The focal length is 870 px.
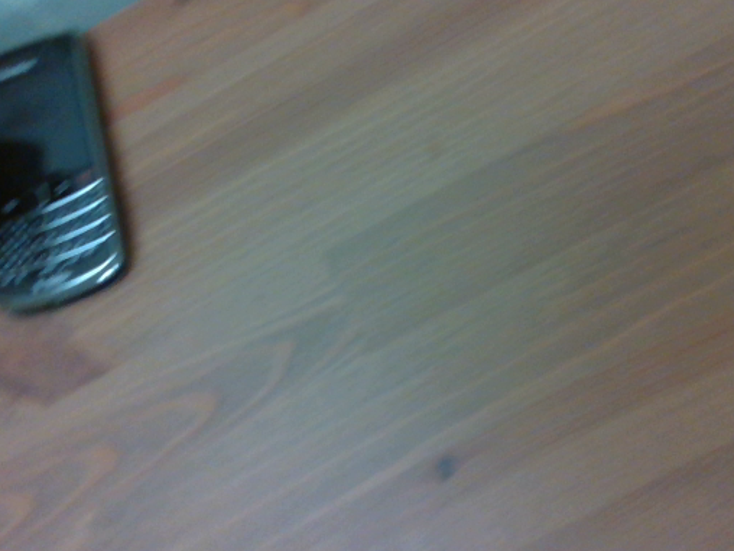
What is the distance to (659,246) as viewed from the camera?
0.340 metres

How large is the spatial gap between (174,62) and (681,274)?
244mm

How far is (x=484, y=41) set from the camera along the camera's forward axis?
37.8 cm

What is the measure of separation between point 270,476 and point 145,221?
0.128 m

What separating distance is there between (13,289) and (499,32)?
0.805ft

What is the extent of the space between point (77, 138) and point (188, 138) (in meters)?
0.055

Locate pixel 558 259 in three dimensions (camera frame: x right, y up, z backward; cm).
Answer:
(7.6, 0.6, -34.8)

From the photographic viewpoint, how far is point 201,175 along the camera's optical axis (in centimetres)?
39.6

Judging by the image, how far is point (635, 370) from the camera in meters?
0.332

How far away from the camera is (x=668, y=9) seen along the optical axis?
0.361m

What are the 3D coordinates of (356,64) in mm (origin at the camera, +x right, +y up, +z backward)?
(-5, 94, -389)

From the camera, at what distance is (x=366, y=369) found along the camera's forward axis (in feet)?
1.173

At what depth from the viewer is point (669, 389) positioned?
0.328 m

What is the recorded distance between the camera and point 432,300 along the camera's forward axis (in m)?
0.359
